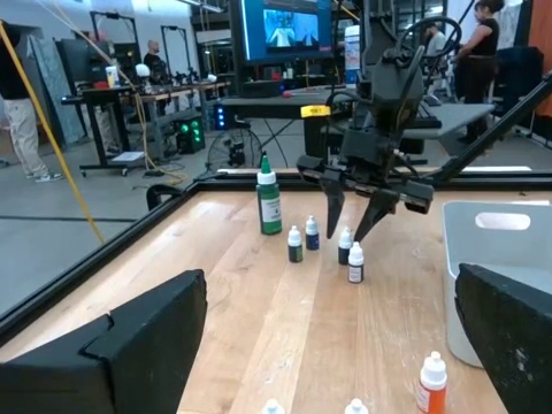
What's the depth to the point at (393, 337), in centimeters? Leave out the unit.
34.4
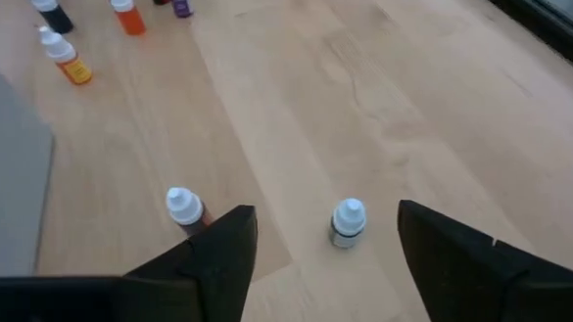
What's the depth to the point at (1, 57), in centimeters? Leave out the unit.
29.5
